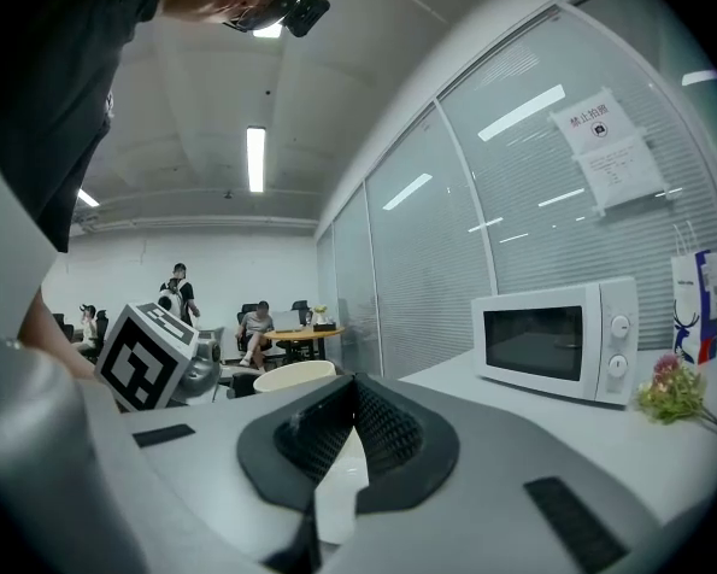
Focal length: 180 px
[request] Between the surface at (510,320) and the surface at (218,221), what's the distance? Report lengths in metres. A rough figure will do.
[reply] 3.72 m
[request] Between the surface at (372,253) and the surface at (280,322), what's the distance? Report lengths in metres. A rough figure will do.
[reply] 1.29 m
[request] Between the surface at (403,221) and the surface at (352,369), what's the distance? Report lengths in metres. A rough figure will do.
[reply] 1.84 m
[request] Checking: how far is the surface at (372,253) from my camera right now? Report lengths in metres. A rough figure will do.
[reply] 1.70 m
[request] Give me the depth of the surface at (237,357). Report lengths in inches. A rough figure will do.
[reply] 111 in
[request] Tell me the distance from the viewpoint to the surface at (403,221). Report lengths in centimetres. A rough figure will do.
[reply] 130 cm
